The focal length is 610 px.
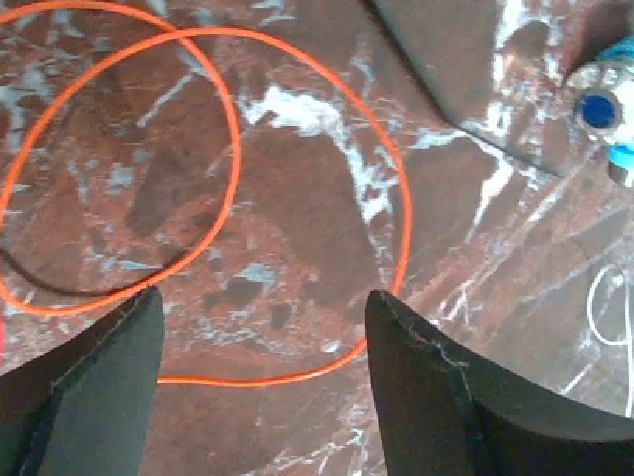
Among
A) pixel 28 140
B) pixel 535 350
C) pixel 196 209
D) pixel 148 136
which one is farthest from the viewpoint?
pixel 535 350

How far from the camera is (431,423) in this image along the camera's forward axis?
95mm

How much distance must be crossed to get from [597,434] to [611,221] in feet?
1.228

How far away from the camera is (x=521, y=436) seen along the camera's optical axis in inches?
2.50

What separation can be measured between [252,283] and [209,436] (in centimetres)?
7.7

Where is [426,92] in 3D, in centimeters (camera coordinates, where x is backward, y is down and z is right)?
(-22.2, -5.3, 3.9)

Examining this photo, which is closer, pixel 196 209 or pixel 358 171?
pixel 196 209

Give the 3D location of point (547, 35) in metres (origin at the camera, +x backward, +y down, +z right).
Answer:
(-0.250, -0.082, 0.092)

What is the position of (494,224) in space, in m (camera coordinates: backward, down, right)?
(-0.307, -0.007, 0.087)

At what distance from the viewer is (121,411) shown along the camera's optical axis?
4.20 inches

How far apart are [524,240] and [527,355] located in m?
0.134

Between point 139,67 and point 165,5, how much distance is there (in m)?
0.016

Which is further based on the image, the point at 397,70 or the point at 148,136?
the point at 397,70

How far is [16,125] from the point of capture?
0.136m

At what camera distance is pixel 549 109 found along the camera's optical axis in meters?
0.281

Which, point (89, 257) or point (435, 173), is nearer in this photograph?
point (89, 257)

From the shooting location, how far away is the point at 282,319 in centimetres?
23.9

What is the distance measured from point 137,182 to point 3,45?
51mm

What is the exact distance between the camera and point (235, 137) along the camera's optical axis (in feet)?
0.580

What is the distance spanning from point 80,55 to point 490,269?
0.821 feet

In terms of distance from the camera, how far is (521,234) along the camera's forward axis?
0.331 metres

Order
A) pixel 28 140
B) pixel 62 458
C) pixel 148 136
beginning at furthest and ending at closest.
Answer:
pixel 148 136 > pixel 28 140 > pixel 62 458

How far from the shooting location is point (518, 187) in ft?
0.989
